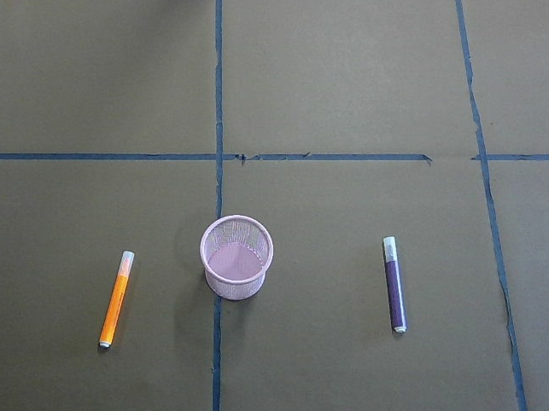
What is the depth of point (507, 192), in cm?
88.5
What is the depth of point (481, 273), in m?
0.836
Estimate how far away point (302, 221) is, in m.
0.863
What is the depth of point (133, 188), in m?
0.884
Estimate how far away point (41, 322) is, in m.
0.808
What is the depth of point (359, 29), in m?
0.983
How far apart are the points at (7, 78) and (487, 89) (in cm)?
75.9
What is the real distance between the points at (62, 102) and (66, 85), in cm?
3.1
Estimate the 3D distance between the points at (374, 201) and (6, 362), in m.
0.558
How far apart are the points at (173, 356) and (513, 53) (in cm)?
72.5
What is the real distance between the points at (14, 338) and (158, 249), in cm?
22.6
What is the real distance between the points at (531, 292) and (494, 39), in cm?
42.6
